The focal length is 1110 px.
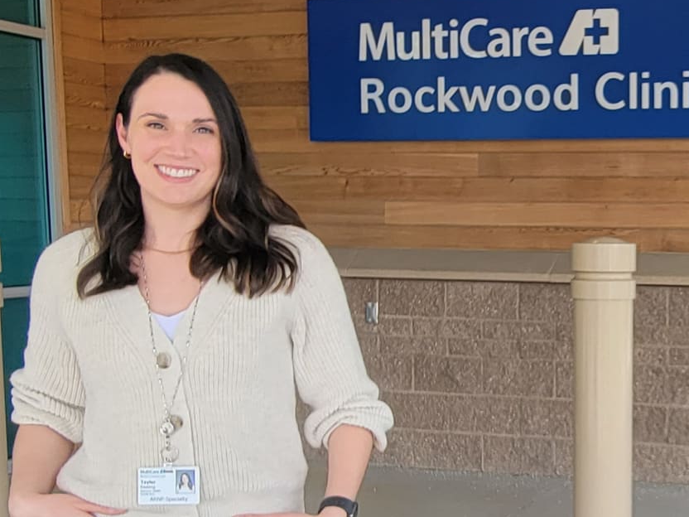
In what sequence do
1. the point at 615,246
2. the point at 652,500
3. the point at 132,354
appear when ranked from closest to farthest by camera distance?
the point at 132,354
the point at 615,246
the point at 652,500

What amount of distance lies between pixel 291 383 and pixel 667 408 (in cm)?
339

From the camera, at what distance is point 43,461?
1638mm

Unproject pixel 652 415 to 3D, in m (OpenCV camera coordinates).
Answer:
(1.31, 0.67, 4.69)

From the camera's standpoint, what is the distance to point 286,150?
17.4 ft

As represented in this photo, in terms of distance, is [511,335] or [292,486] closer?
[292,486]

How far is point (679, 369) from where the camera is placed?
4.64 m

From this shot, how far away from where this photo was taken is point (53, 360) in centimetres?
165

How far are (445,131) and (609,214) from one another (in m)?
0.82

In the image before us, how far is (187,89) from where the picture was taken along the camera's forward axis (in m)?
1.59

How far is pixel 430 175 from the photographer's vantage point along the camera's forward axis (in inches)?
198

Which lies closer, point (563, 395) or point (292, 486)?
point (292, 486)

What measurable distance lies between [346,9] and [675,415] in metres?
2.31

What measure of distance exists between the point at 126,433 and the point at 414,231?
11.8 ft

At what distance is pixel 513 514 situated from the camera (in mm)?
4312

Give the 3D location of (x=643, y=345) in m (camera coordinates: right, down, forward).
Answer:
(1.27, 0.37, 4.68)

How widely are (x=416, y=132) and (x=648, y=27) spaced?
3.60 ft

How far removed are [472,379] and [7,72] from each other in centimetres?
256

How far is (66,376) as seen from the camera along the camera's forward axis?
1.65 meters

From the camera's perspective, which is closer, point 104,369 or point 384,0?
point 104,369

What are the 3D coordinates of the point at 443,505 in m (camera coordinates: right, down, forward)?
(0.40, 1.00, 4.46)

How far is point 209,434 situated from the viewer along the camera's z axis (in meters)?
1.54

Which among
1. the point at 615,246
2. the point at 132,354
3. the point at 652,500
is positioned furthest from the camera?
the point at 652,500
